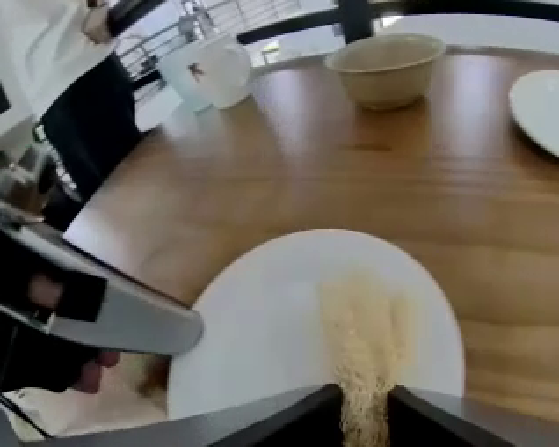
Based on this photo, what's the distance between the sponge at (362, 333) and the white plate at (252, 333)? 66 mm
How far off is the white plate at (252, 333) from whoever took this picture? 142 mm
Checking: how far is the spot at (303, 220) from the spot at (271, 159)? 94 mm
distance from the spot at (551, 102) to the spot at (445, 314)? 234 mm
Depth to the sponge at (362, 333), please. 102 mm
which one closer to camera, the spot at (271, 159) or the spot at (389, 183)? the spot at (389, 183)
